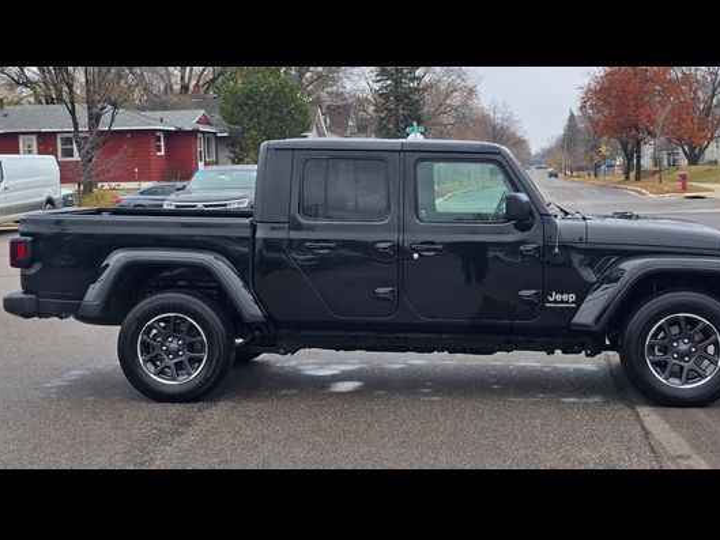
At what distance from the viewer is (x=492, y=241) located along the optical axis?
710 centimetres

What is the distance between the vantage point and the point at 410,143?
7.33 meters

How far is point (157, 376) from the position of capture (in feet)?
24.0

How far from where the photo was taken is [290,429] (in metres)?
6.53

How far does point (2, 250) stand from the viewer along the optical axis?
2061cm

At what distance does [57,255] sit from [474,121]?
67718mm

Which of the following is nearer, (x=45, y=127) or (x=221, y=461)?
(x=221, y=461)

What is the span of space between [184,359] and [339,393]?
1.22 m

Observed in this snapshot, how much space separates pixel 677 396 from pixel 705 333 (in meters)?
0.50

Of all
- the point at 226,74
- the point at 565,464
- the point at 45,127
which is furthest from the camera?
the point at 226,74

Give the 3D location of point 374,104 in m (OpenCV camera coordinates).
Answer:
(0.98, -10.81, 63.48)

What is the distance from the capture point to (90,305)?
7.26 m

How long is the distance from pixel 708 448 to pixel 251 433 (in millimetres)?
2892

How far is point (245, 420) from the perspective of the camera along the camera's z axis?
22.2 ft

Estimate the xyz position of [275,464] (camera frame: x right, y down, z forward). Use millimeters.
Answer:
(-490, 1132, 5691)

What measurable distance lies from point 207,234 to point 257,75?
48.5 metres

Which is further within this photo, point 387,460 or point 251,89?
point 251,89

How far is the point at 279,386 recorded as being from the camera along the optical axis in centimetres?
790

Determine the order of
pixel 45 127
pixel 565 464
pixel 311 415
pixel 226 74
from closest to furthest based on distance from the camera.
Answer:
pixel 565 464 → pixel 311 415 → pixel 45 127 → pixel 226 74

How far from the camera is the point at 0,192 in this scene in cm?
2478

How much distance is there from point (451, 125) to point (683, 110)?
52.4 feet

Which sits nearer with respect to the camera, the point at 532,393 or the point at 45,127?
the point at 532,393

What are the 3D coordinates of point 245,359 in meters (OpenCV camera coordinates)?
(-1.02, 0.81, 8.78)
